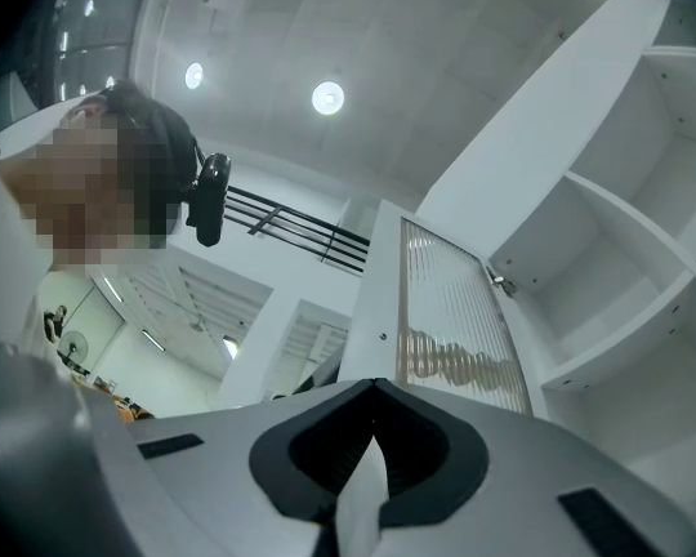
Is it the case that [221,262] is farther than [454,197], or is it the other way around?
[221,262]

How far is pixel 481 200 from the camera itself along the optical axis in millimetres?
929

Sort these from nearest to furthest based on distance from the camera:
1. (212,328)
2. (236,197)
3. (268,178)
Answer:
(236,197) < (212,328) < (268,178)

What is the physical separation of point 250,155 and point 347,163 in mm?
2060

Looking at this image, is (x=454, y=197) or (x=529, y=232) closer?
(x=529, y=232)

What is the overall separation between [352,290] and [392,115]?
12.865 feet

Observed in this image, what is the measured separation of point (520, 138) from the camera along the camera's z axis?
689 millimetres

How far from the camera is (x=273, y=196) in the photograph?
3.06m

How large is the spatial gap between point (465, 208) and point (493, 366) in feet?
3.88

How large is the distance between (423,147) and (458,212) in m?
3.53

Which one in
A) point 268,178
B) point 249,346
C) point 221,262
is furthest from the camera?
point 268,178

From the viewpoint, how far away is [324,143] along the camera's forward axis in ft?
12.91

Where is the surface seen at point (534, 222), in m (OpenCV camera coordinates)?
(0.408, -0.131, 0.312)

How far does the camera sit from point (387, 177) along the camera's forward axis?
4.18 meters

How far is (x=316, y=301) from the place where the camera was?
1457 mm

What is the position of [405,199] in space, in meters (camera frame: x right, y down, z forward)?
(1.201, -1.718, 3.911)

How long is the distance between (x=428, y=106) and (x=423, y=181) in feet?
5.38

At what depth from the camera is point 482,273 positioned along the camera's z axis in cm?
35.2

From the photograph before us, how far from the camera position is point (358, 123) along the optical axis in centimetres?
352.3

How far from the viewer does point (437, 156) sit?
11.956ft

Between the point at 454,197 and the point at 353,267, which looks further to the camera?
the point at 353,267

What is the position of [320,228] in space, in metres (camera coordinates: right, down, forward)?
(-0.356, -0.627, 2.445)

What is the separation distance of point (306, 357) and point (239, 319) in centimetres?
102.8
